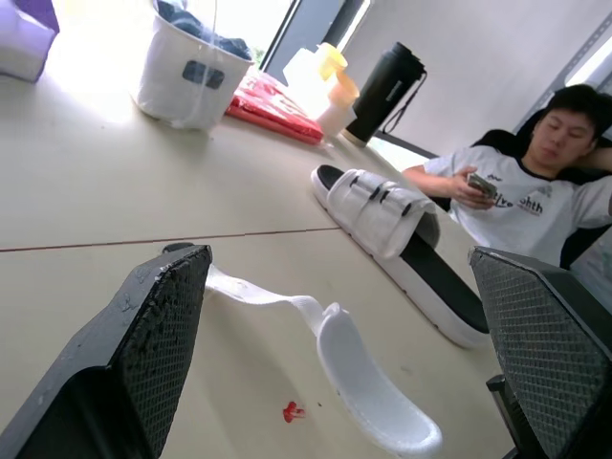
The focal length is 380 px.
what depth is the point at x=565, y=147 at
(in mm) That's 1023 millimeters.
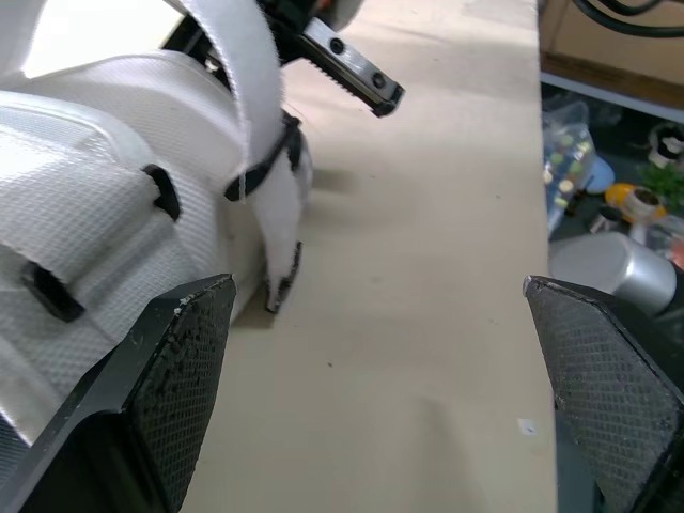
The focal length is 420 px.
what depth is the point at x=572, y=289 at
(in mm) That's 84 millimeters.
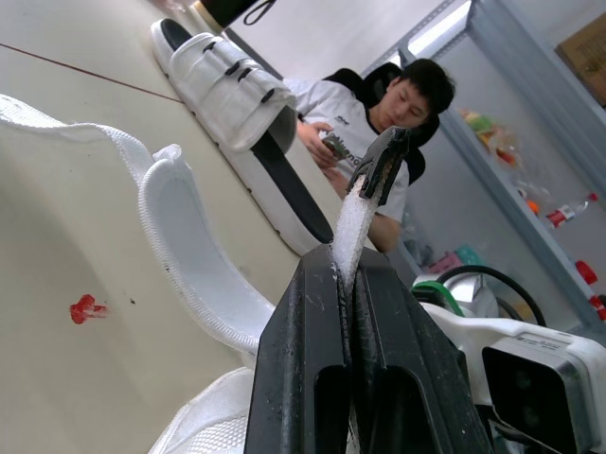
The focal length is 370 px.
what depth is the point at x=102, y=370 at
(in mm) That's 125 millimeters.
